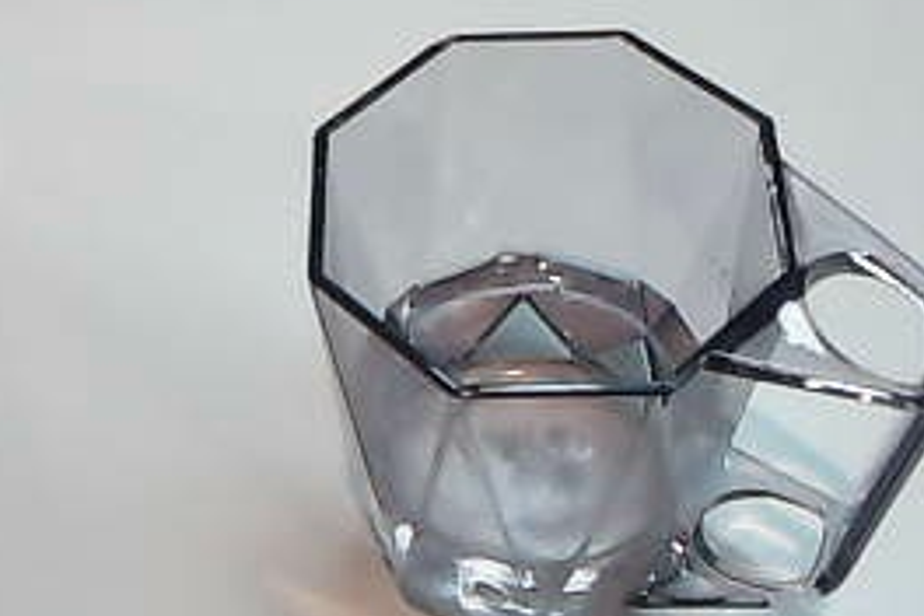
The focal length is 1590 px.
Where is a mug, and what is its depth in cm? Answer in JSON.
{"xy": [680, 470], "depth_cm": 27.5}
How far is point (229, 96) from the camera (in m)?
0.419
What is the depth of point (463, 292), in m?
0.329
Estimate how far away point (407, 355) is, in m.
0.246
